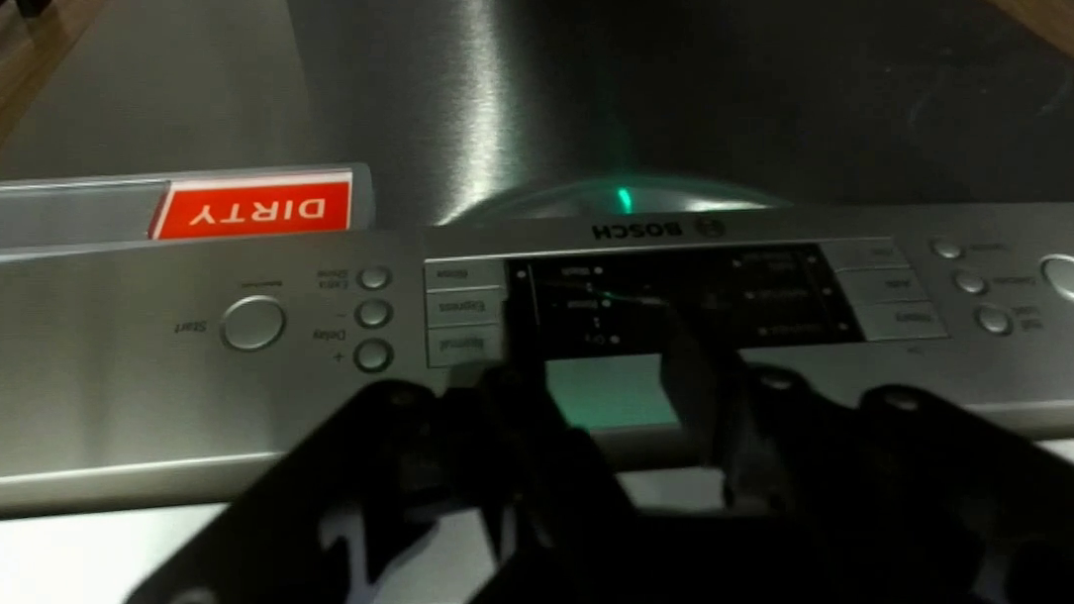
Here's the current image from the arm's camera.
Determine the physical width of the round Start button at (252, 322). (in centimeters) Approx. 2.1 centimeters.
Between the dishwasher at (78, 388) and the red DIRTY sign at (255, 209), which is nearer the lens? The dishwasher.
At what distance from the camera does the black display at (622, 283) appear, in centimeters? Approx. 25.8 centimeters.
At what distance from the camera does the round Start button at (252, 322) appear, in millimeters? Approx. 246 millimeters.
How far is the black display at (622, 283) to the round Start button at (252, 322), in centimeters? Approx. 12.9 centimeters.
